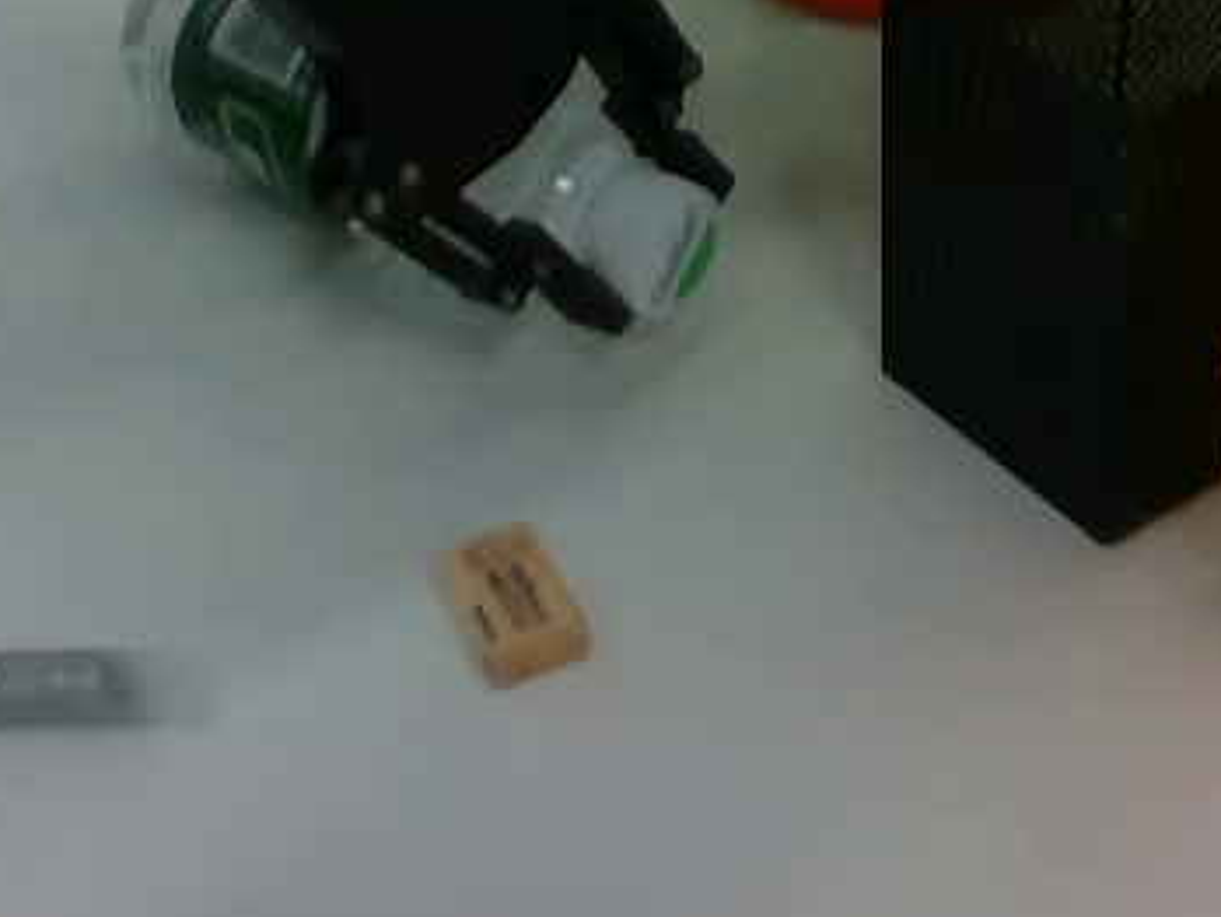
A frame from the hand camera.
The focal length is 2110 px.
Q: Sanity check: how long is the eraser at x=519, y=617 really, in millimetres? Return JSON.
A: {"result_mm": 33}
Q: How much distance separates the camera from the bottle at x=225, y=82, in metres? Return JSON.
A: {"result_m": 0.531}
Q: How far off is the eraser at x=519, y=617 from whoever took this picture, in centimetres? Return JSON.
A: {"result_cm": 43.6}
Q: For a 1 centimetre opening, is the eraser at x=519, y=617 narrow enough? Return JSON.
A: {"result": false}
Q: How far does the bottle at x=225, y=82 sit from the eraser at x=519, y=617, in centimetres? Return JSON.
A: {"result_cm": 16.6}
